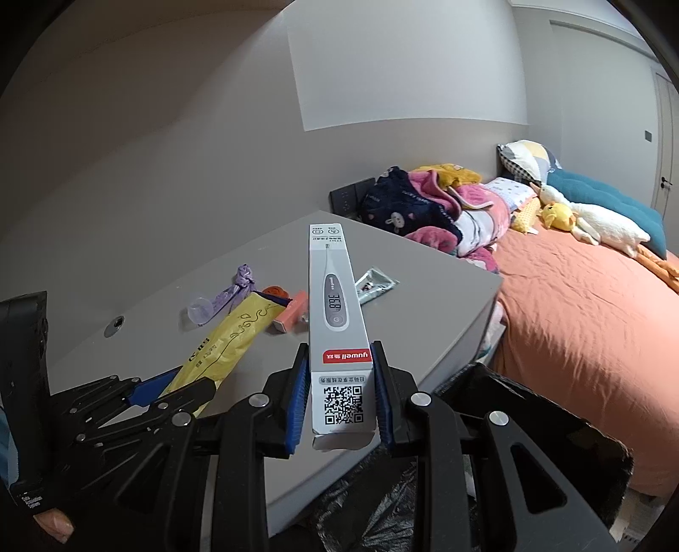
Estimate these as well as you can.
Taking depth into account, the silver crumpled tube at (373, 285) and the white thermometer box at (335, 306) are 0.255 m apart.
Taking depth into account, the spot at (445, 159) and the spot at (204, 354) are 1.160 m apart.
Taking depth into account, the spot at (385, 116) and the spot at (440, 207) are 0.367 m apart.
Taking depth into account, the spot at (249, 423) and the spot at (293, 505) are 0.241 m apart.
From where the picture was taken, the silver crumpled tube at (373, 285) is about 0.382 m away.
